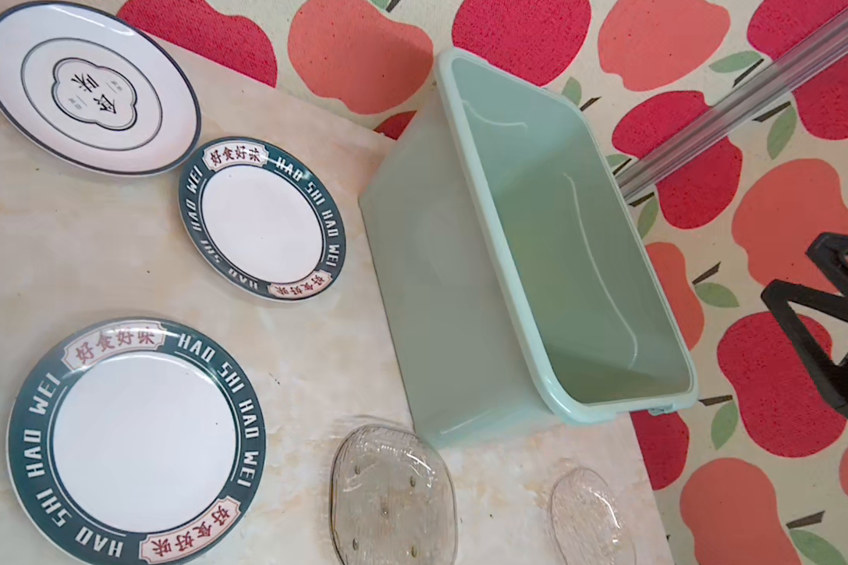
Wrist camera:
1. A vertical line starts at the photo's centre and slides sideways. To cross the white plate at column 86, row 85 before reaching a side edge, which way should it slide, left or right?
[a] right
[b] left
[b] left
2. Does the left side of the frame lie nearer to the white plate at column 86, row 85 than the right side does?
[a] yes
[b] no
[a] yes
